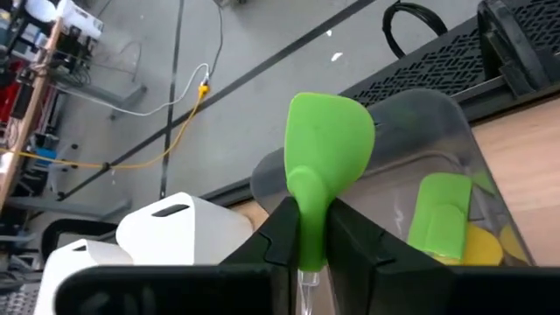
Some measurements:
As the crow flies, the green mini spatula at <325, 166> to the spot at pixel <161, 197> is 1988 mm.
Relative to the camera, the green mini spatula at <325, 166> sits at a depth of 93 mm.
Between the spot at pixel <367, 247> and the spot at pixel <430, 136>, the lens is nearest to the spot at pixel <367, 247>.
As far as I can tell, the spot at pixel <374, 108> is 168 mm from the camera.
The depth of the spot at pixel <407, 96> is 156 mm.
In camera coordinates, the spot at pixel <161, 197> has a depth of 1888 mm.
From where the picture was taken, the spot at pixel <118, 172> is about 2409 mm away.
From the lens, the spot at pixel <437, 28> is about 866 mm away.
